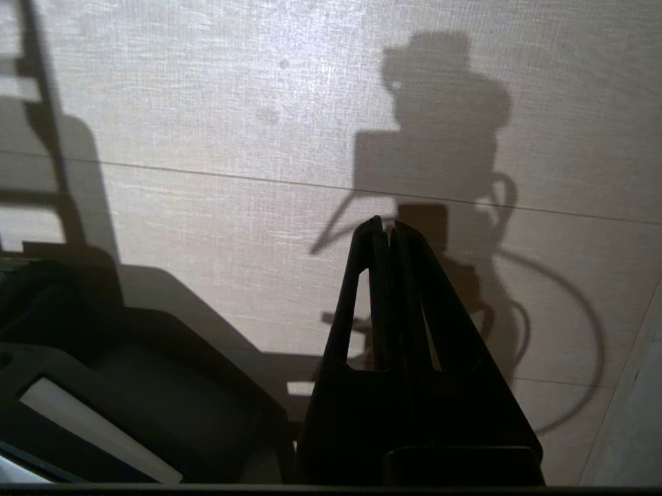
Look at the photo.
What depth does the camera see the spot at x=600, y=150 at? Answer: Close to 15.7 inches.
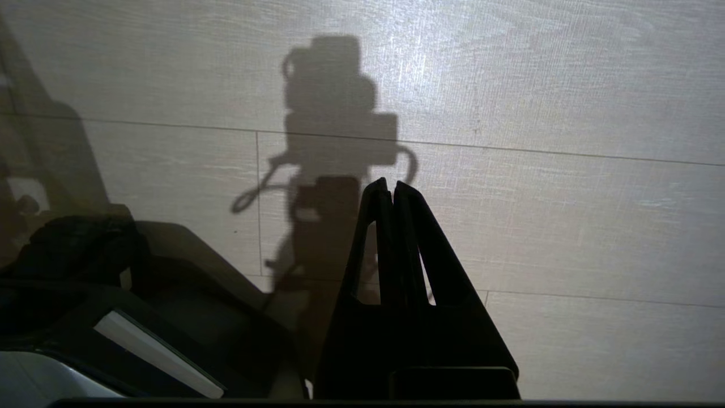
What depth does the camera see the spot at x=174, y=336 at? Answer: Close to 12.4 inches.
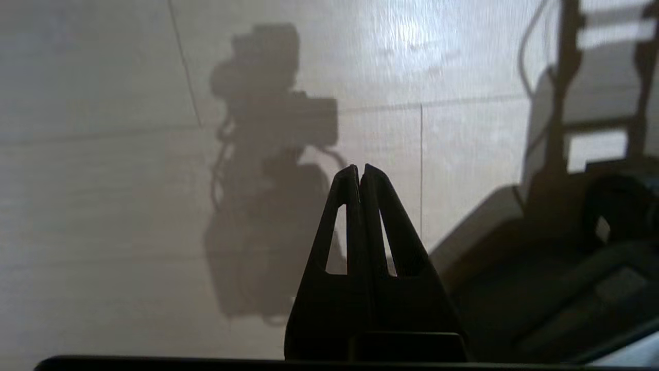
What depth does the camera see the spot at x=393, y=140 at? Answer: Close to 17.2 inches.
